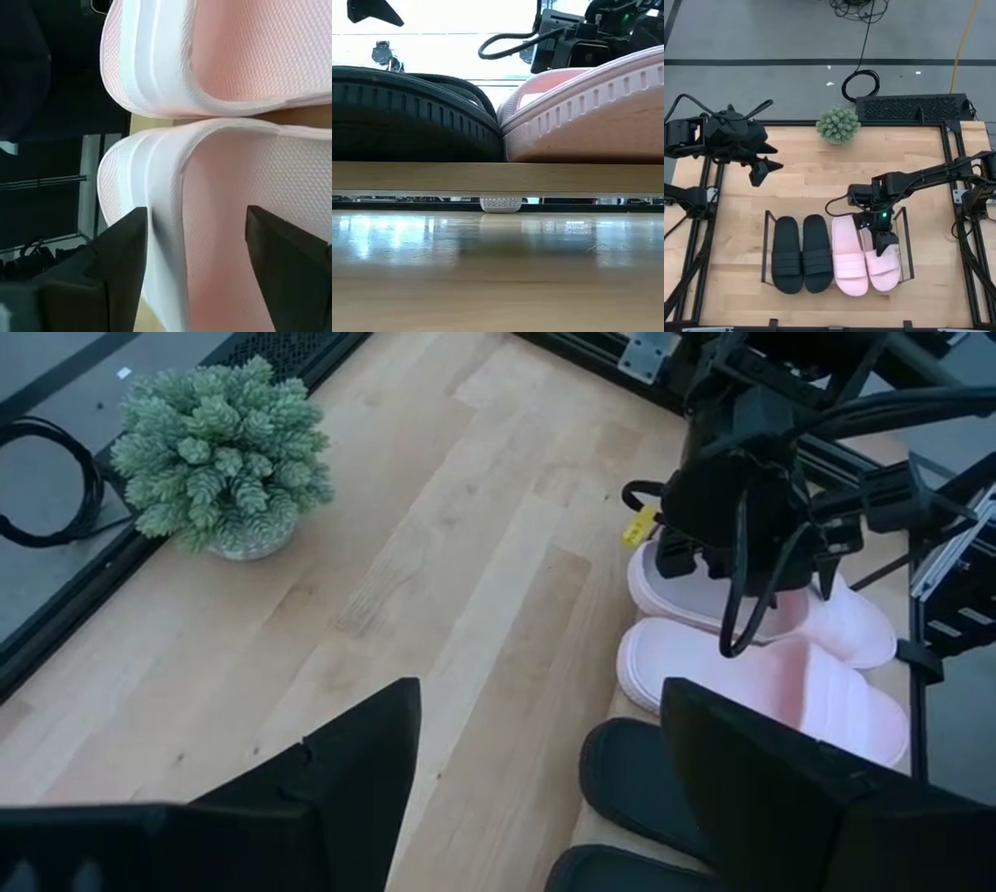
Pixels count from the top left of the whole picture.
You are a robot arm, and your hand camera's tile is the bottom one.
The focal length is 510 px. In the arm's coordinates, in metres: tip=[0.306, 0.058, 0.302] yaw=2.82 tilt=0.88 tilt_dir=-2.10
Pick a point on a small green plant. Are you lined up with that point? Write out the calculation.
Small green plant: at (222, 458)
Where the gripper would land if lowered vertically: (418, 838)
Offset right in the picture ≈ -0.159 m
Offset up in the picture ≈ 0.218 m
Picture right, in the arm's axes = (cos(yaw), sin(yaw)) = (cos(2.82), sin(2.82)) = (-0.949, 0.316)
Picture up, in the arm's axes = (-sin(yaw), cos(yaw)) = (-0.316, -0.949)
Move = offset right * picture right + offset up * picture up = -0.159 * (-0.949, 0.316) + 0.218 * (-0.316, -0.949) = (0.082, -0.257) m
Goal = tip + move = (0.306, 0.058) + (0.082, -0.257) = (0.388, -0.199) m
Distance to move = sqrt(0.082^2 + (-0.257)^2) = 0.270 m
Lined up (within 0.02 m)? 0.270 >= 0.02, so no
